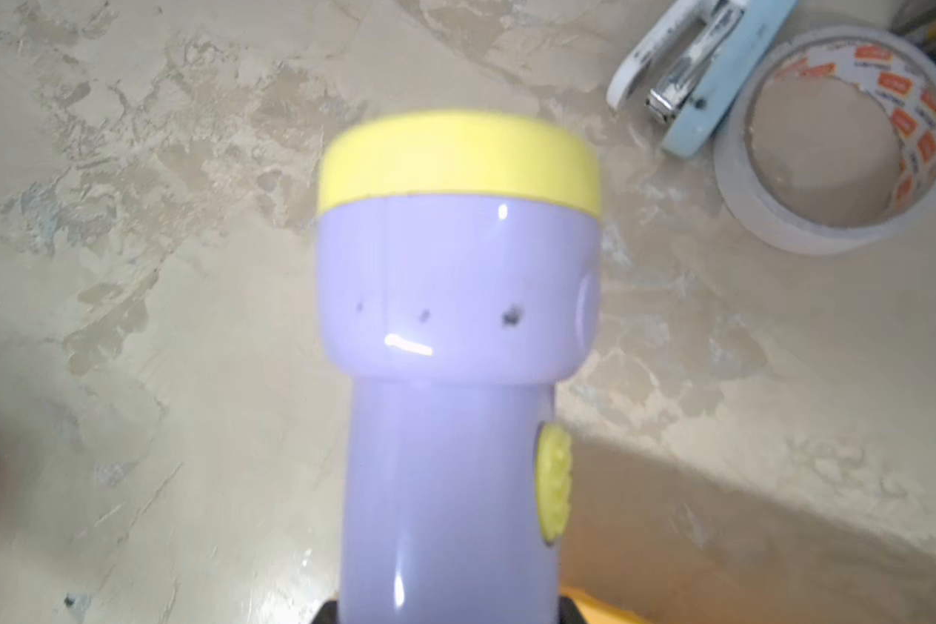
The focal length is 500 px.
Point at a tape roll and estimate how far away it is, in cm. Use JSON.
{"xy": [851, 53], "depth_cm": 22.8}
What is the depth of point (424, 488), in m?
0.075
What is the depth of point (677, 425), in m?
0.242
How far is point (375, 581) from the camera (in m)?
0.078
